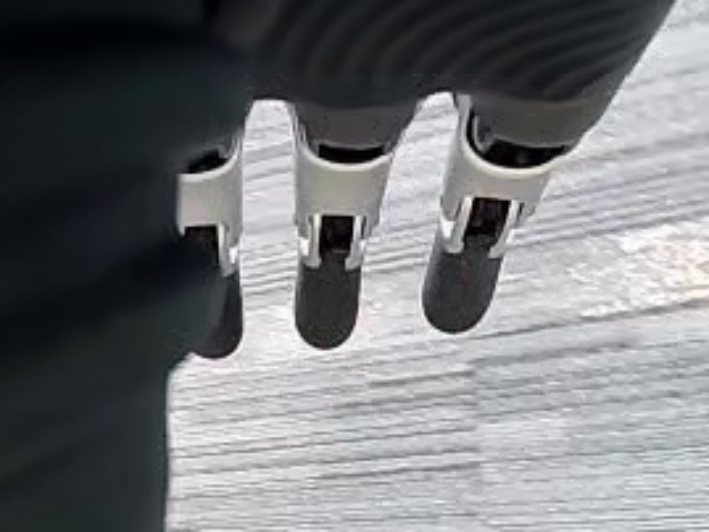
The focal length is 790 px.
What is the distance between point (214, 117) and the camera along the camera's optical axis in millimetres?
65

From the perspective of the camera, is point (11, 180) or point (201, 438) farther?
point (201, 438)

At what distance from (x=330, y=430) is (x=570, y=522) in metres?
0.176

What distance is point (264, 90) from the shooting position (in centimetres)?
9.4

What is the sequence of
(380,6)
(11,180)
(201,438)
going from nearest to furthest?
(11,180) < (380,6) < (201,438)

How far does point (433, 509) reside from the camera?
54.8 cm

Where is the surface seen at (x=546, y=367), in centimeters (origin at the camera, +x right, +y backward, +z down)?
(13.0, -55.7, 7.1)

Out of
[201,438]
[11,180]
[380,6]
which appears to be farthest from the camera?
[201,438]

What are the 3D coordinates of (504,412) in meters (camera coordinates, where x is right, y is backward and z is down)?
(0.103, -0.555, 0.102)

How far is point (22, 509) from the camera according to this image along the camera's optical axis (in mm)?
52

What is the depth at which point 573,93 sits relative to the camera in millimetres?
114

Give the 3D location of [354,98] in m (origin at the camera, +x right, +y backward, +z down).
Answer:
(0.000, -0.099, -0.019)

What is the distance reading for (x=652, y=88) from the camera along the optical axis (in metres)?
0.594

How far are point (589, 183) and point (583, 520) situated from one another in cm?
23.0

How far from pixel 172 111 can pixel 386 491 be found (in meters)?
0.531

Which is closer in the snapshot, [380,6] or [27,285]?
[27,285]

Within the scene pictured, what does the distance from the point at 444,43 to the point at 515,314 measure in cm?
49.5

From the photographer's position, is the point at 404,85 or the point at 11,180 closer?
the point at 11,180

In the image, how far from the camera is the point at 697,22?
23.47 inches

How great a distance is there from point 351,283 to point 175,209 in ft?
0.389

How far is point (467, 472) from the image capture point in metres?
0.549

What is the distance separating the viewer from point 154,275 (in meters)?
0.059

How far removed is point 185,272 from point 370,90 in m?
0.044
